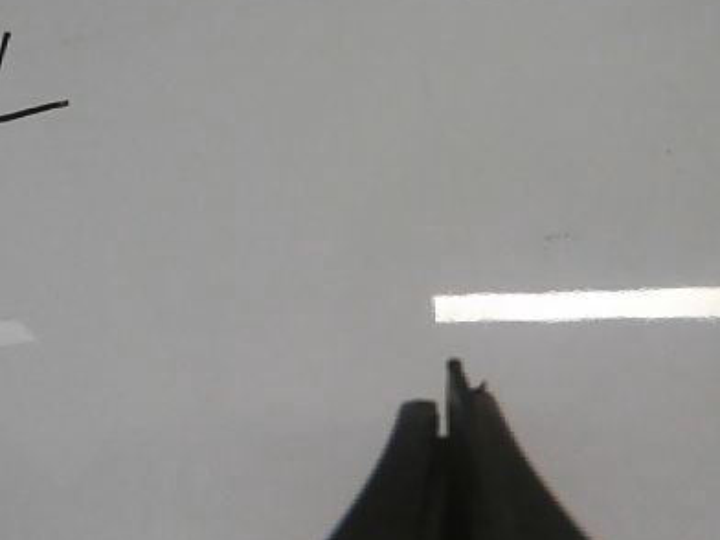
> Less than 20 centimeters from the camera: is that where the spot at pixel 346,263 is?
Nope.
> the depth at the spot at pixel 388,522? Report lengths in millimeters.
Approx. 85 millimeters.
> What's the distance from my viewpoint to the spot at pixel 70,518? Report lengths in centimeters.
Approx. 35 centimeters.
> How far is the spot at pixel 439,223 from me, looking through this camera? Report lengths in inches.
Approx. 14 inches.
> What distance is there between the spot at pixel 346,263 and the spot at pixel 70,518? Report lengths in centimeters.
Approx. 14 centimeters.
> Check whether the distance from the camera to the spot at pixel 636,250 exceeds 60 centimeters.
Nope.
